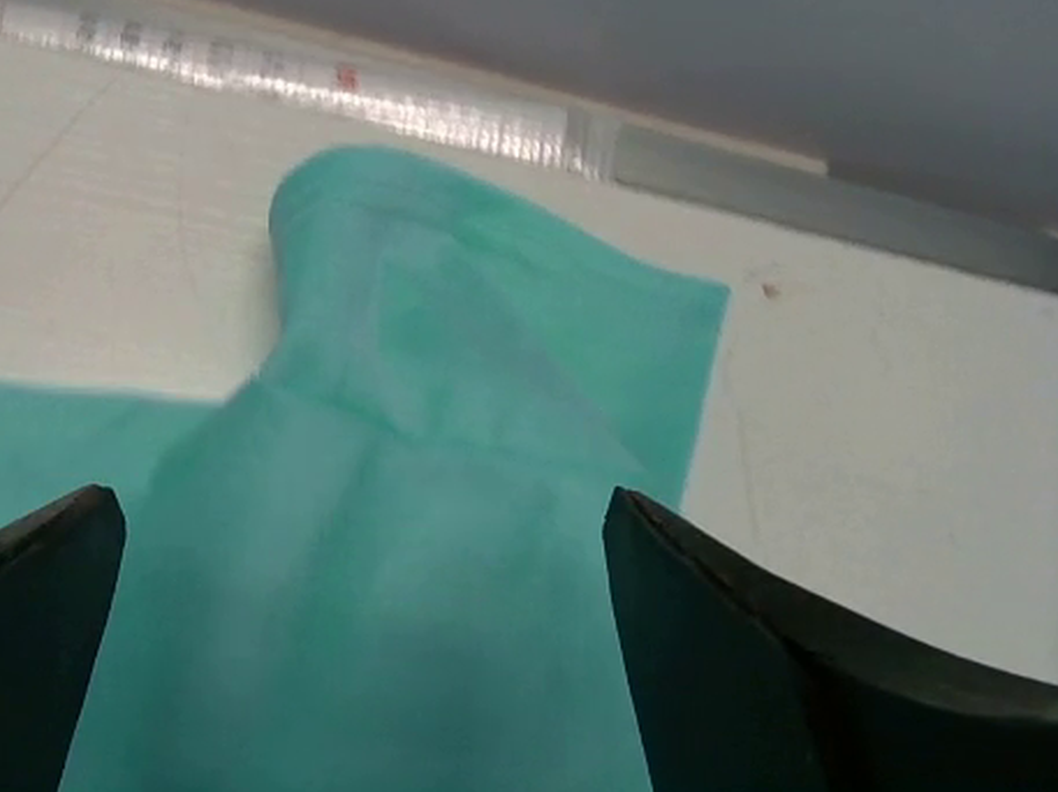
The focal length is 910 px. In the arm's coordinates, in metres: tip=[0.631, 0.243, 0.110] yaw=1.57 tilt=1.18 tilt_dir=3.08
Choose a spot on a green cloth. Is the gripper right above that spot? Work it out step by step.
Green cloth: at (355, 739)
Spot straight below the gripper: (325, 571)
Offset right in the image ≈ 0.008 m
Offset up in the image ≈ -0.040 m
Image right, in the arm's axes = (cos(yaw), sin(yaw)) = (cos(1.57), sin(1.57)) = (0.001, 1.000)
Image up, in the arm's axes = (-sin(yaw), cos(yaw)) = (-1.000, 0.001)
Move = offset right × image right + offset up × image up = 0.008 × (0.001, 1.000) + (-0.040) × (-1.000, 0.001) = (0.040, 0.008) m
New position = tip + move = (0.631, 0.243) + (0.040, 0.008) = (0.671, 0.251) m
Length of the move = √(0.040² + 0.008²) = 0.041 m
Lined up (within 0.02 m)? 0.041 ≥ 0.02, so no
